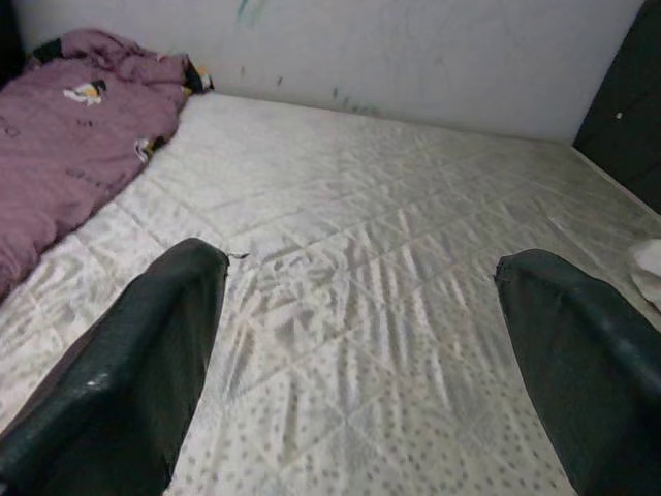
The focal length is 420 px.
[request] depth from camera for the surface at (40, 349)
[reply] Its depth is about 50.1 centimeters.
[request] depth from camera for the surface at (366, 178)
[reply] Its depth is about 99.9 centimeters.
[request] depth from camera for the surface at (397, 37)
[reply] Its depth is about 127.6 centimeters.
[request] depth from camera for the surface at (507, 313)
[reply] Its depth is about 10.2 centimeters.
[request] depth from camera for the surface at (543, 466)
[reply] Its depth is about 47.1 centimeters.
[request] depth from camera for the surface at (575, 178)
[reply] Its depth is about 121.2 centimeters.
